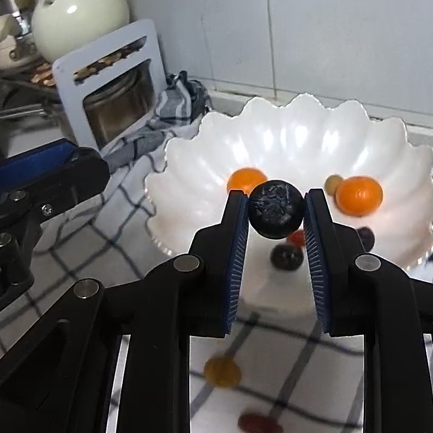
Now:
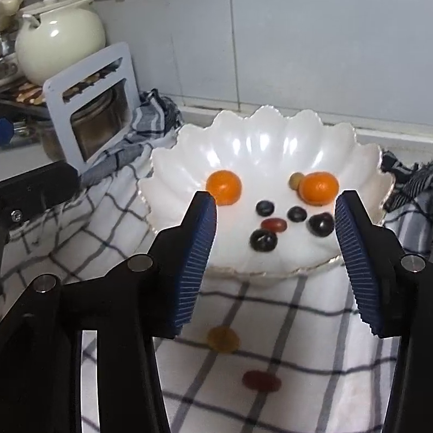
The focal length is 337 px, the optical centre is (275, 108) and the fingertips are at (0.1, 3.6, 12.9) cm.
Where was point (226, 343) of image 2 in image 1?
[226, 376]
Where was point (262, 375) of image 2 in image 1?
[261, 419]
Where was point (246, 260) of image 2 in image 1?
[264, 279]
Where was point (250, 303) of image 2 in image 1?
[261, 330]
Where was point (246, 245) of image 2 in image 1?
[267, 260]
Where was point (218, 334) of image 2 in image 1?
[218, 365]
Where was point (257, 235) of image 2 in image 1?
[280, 250]
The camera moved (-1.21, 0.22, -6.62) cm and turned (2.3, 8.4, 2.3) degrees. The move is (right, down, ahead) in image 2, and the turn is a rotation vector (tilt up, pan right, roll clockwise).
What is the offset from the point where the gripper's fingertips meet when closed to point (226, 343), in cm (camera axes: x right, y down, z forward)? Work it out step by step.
Match in image 1: (226, 376)
Lens distortion: too large to triangulate
Depth ≈ 23.5 cm
Right of the camera ≈ -4.2 cm
Down from the camera ≈ 20.2 cm
From the fingertips = (right, down, depth) - fingertips = (-4.2, 20.2, 23.5) - (0.1, 3.6, 12.9) = (-4.3, 16.6, 10.6) cm
Between the fingers? no
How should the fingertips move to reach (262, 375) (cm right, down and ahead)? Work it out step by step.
Match in image 1: (261, 419)
Lens distortion: too large to triangulate
Depth ≈ 21.2 cm
Right of the camera ≈ -1.1 cm
Down from the camera ≈ 22.0 cm
From the fingertips = (right, down, depth) - fingertips = (-1.1, 22.0, 21.2) - (0.1, 3.6, 12.9) = (-1.2, 18.4, 8.3) cm
Between the fingers? no
